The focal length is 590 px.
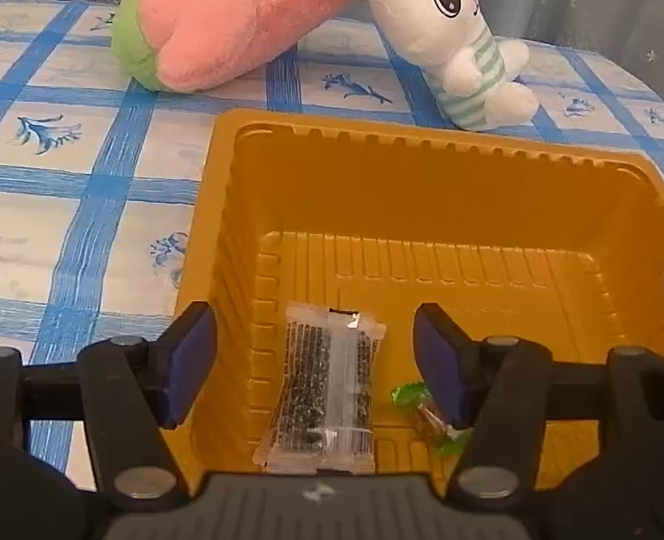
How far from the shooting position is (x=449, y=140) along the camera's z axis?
31.4 cm

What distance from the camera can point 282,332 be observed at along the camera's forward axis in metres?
0.291

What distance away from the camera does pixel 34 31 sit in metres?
0.483

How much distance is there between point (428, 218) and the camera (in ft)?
1.111

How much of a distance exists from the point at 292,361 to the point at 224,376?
3.9cm

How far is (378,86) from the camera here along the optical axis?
49.6 cm

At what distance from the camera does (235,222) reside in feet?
0.896

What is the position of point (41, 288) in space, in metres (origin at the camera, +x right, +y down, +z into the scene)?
(-0.151, 0.014, 0.282)

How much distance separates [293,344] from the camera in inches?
10.43

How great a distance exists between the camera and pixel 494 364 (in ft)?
0.331

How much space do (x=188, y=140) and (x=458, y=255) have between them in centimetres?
20.0

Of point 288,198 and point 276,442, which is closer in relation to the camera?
point 276,442

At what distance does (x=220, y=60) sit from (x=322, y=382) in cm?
22.4

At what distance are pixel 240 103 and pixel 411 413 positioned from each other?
0.284m

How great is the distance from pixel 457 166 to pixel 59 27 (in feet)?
1.384

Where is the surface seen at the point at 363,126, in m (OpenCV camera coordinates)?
(0.017, -0.078, 0.311)

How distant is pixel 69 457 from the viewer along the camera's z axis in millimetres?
224

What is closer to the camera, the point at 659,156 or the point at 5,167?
the point at 5,167

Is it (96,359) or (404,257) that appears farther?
(404,257)

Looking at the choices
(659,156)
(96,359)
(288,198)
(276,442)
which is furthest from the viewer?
(659,156)

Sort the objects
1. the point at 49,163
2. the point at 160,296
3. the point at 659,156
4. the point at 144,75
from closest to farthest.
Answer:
the point at 160,296, the point at 49,163, the point at 144,75, the point at 659,156

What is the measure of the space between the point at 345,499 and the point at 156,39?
1.236ft

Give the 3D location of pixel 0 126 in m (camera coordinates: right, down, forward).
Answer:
(-0.243, -0.097, 0.369)
